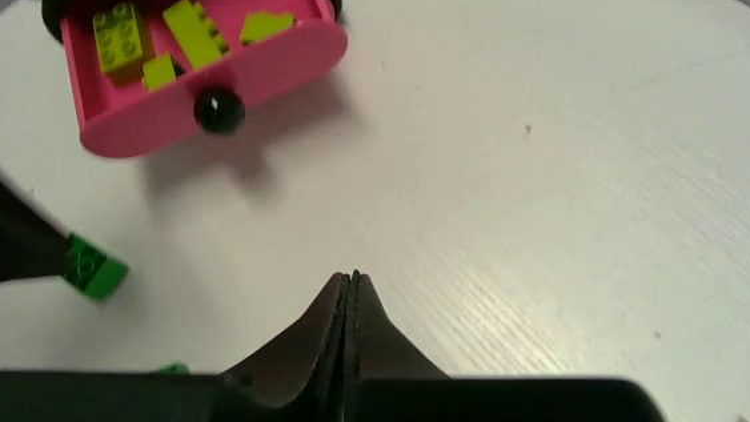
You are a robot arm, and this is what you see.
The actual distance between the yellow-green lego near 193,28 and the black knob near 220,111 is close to 6.8 cm.
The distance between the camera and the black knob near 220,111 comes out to 31.3 cm.
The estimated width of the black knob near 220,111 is 2.9 cm.
